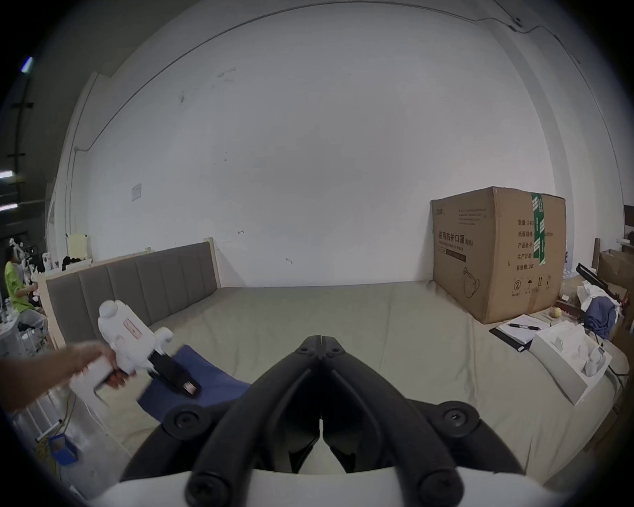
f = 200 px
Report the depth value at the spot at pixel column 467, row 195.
62.6 centimetres.
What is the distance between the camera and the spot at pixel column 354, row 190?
111.7 centimetres.
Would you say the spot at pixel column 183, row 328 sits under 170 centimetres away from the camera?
Yes.
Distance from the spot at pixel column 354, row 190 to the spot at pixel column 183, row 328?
116.4 centimetres.
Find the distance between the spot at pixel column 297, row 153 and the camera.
113.5 centimetres.
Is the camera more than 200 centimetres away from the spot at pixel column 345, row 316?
No.
